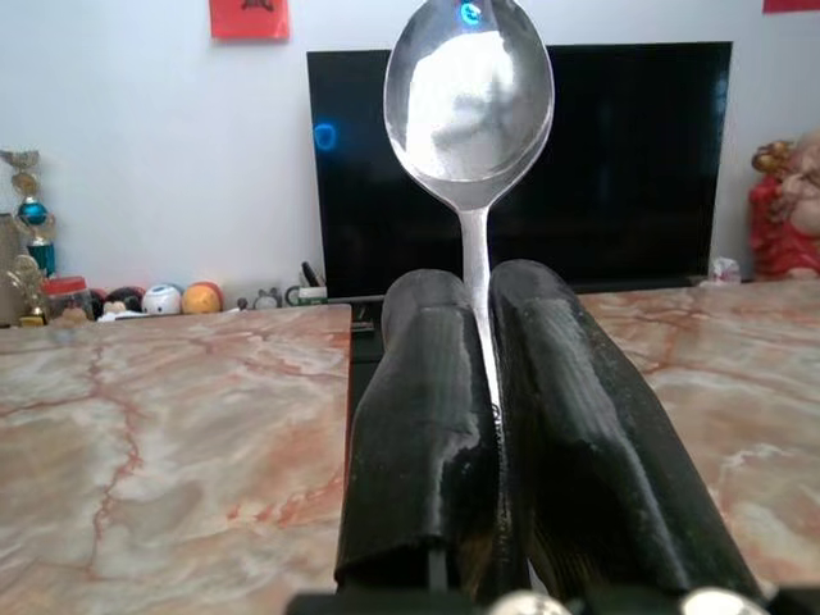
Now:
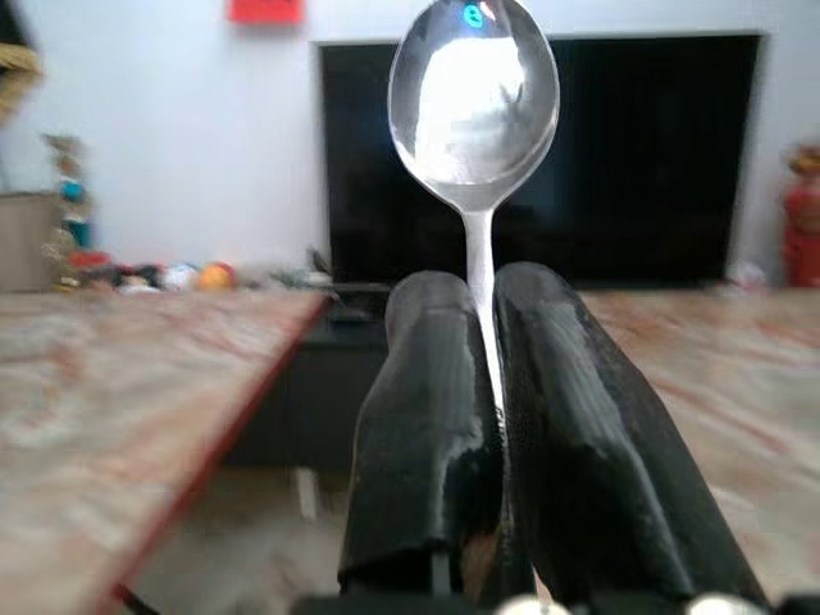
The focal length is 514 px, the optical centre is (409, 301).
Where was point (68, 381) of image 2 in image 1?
[128, 423]
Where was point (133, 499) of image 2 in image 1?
[289, 548]
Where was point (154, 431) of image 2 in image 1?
[262, 471]
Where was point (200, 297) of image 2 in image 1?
[218, 321]
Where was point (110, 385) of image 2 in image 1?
[180, 424]
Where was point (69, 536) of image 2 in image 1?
[243, 598]
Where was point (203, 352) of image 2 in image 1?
[260, 381]
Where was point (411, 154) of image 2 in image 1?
moved
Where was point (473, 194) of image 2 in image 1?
moved
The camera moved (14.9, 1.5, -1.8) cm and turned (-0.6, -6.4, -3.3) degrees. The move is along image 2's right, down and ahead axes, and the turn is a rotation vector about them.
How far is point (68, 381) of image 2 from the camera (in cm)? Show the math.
Match in image 1: (128, 423)
Lens distortion: small
Without the rotation = (128, 423) rotated by (0.6, 6.4, 3.3) degrees = (193, 397)
Disparity in x = 193 - 68 = 125 px
Pixels from centre = 193 - 409 = -216 px
Depth = (focal length × move right - pixels from centre × move ahead) / disparity = (514 × 14.9 - (-216) × (-1.8)) / 125 = (7658.6 - 388.8) / 125 = 7269.8 / 125 = 58.2 cm
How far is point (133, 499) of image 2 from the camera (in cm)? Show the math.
Match in image 1: (289, 548)
Lens distortion: small
Without the rotation = (289, 548) rotated by (0.6, 6.4, 3.3) degrees = (335, 531)
Disparity in x = 335 - 133 = 202 px
Pixels from centre = 335 - 409 = -74 px
Depth = (focal length × move right - pixels from centre × move ahead) / disparity = (514 × 14.9 - (-74) × (-1.8)) / 202 = (7658.6 - 133.2) / 202 = 7525.4 / 202 = 37.3 cm
